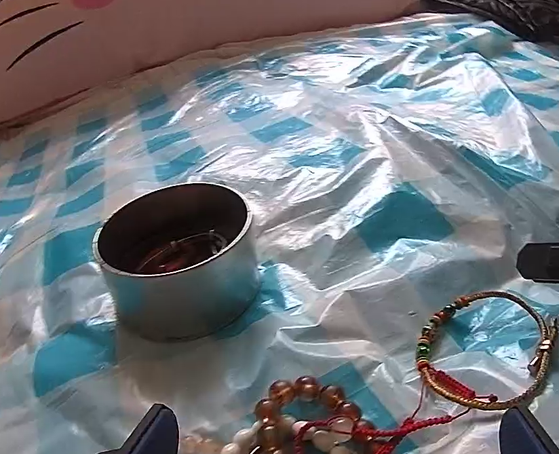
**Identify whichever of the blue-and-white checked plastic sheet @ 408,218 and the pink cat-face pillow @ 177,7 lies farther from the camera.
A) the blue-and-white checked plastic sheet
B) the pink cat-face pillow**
B

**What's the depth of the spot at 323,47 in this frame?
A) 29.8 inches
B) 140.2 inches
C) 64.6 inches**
A

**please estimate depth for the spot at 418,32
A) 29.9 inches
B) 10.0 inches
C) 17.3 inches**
A

